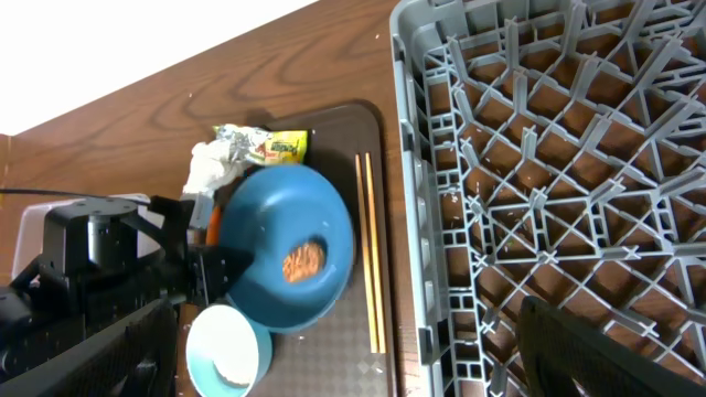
As seen in the photo, which lies farther from the camera: the spot at <249, 275> or the spot at <141, 145>? Tell me briefly. The spot at <141, 145> is further away.
Depth comparison between the spot at <141, 90> and the spot at <496, 94>: which is farther? Tell me briefly. The spot at <141, 90>, by depth.
closer one? the spot at <19, 34> / the spot at <658, 243>
Tell me briefly. The spot at <658, 243> is closer.
